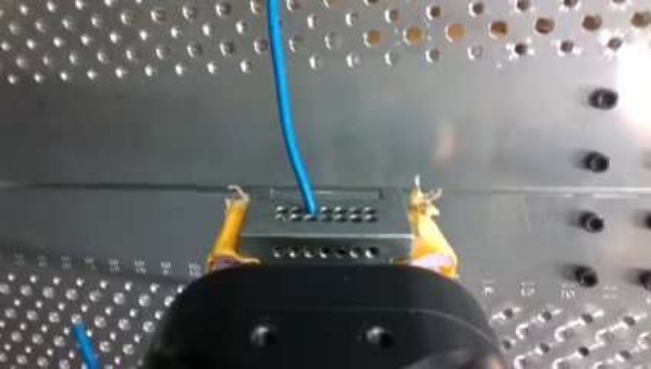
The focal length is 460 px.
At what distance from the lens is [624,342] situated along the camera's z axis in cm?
24.5

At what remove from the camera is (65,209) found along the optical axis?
0.316 m

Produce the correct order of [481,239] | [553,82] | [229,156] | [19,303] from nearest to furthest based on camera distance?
[553,82]
[481,239]
[229,156]
[19,303]

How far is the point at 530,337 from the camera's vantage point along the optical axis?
0.258 m

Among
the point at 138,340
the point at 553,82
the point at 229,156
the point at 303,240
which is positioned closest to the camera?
the point at 303,240

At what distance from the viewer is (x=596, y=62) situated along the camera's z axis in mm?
218

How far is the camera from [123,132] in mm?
290

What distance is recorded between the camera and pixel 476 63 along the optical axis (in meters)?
0.232

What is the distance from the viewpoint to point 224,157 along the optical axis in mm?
278

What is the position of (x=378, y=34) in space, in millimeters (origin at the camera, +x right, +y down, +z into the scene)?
(28, -80, 239)

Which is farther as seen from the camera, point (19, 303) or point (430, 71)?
point (19, 303)

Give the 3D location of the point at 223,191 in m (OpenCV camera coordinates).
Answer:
(-0.063, 0.001, 0.285)

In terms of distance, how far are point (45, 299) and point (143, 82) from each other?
0.186 metres

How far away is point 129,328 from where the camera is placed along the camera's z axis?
1.078 feet

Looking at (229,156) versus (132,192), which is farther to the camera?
(132,192)

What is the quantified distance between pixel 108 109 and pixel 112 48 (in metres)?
0.038

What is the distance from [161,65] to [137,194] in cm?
8.5

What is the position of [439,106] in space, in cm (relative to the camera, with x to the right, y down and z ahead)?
(6.1, -4.3, 24.1)

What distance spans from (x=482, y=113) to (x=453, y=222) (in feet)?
0.199

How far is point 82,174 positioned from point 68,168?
1.1 centimetres

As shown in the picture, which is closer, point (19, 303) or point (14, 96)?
point (14, 96)

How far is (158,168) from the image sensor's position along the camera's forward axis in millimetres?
291

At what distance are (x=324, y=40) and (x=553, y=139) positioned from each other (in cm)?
12.8
